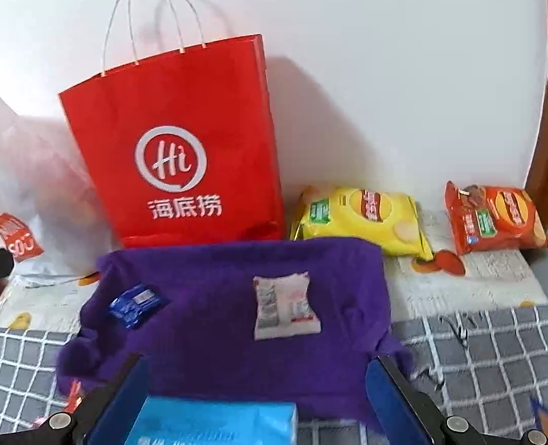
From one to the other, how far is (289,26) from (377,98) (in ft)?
0.50

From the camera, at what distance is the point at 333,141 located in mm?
435

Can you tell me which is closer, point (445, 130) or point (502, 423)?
point (502, 423)

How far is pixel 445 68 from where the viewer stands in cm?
35.8

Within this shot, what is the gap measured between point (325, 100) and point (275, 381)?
0.35 m

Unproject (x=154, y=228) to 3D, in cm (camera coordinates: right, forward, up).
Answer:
(-15.8, 39.4, -0.5)

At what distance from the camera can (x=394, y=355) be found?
24.1cm

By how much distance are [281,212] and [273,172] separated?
6.0 centimetres

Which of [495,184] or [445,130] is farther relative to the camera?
[495,184]

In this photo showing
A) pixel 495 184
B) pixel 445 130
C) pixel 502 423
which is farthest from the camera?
pixel 495 184

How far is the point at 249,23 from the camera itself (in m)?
0.34

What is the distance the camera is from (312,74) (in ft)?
1.25

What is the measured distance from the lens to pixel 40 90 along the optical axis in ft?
1.18

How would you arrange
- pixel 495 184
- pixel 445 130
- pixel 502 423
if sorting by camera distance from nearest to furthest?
1. pixel 502 423
2. pixel 445 130
3. pixel 495 184

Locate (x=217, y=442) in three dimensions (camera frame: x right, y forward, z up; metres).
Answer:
(-0.038, 0.175, -0.150)

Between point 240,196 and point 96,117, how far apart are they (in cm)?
19.3

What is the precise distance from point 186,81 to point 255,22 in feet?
0.48

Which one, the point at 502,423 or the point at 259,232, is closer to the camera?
the point at 502,423

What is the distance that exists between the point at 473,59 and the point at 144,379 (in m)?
0.51

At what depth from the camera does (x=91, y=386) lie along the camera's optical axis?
0.23 m

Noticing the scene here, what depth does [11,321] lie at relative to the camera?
34.8 cm

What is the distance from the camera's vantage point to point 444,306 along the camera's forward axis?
320 mm

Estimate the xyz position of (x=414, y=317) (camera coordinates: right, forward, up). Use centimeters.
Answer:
(15.8, 31.1, -10.0)
